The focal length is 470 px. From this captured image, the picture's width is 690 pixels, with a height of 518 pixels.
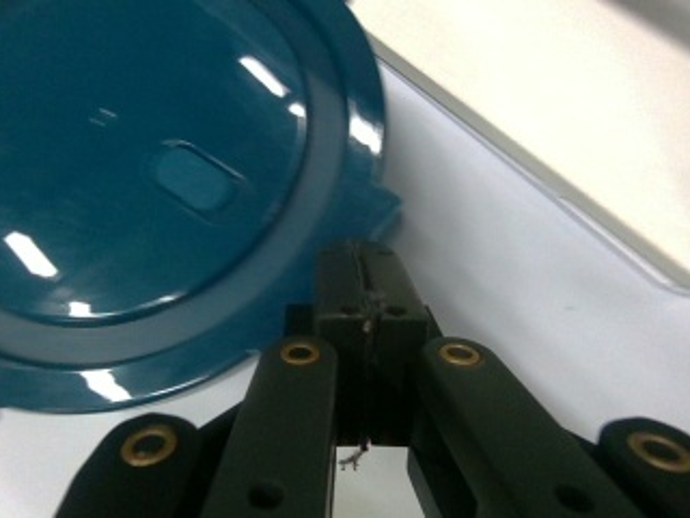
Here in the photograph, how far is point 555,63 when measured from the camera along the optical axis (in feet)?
0.618

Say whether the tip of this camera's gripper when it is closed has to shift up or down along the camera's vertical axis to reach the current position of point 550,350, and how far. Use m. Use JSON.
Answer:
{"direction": "down", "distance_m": 0.025}

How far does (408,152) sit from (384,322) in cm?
12.9

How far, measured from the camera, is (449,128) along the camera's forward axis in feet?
0.644

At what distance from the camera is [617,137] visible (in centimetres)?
17.8

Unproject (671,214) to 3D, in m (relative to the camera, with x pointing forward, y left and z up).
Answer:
(0.168, -0.110, 0.015)

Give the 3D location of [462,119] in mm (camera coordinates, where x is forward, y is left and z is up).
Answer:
(191, -46, 56)

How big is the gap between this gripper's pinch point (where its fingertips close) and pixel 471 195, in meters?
0.094

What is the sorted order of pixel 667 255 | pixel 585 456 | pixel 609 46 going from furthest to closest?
pixel 609 46, pixel 667 255, pixel 585 456

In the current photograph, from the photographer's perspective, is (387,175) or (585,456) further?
(387,175)

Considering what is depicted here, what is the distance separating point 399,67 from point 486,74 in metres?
0.034

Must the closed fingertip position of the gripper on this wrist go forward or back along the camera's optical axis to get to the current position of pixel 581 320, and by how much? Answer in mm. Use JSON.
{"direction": "forward", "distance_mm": 59}

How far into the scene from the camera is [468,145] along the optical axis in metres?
0.194

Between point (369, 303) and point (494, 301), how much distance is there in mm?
106

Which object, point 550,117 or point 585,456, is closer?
point 585,456

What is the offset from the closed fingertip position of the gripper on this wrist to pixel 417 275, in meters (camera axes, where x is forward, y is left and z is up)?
(0.064, -0.027, 0.000)

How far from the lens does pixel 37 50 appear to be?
0.487 ft

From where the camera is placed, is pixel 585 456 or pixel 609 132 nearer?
pixel 585 456

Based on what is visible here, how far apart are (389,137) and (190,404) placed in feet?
0.423

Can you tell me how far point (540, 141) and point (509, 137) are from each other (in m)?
0.011

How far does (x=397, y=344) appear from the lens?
78 millimetres

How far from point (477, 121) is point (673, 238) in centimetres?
7.7

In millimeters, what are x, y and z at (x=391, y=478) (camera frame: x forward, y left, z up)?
(155, -15, -72)

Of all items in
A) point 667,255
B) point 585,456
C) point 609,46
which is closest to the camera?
point 585,456

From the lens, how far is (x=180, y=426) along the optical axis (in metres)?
0.059

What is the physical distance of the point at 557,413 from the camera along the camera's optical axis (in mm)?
162

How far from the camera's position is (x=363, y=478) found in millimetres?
155
